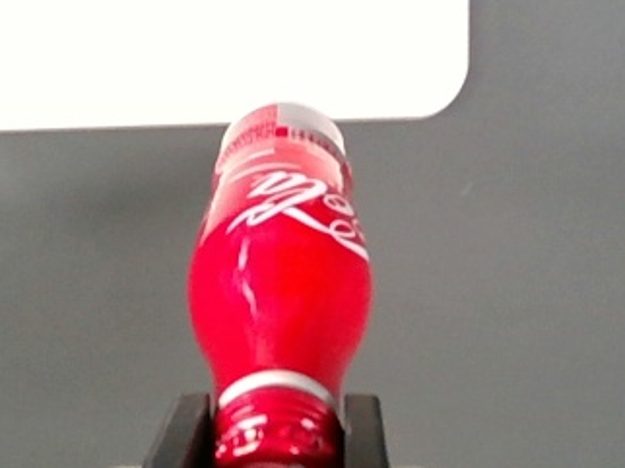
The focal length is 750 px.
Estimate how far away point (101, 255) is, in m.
0.571
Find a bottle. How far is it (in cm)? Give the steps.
Pixel: (276, 276)
Endpoints: (193, 327), (365, 327)
Apparent size = 365 − 193 = 172 px
Physical size ≈ 4.4 cm
Distance from the camera = focal length × physical size / apparent size = 750 × 4.4 / 172 = 19.2 cm
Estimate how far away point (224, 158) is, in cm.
26.4
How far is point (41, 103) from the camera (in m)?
0.544
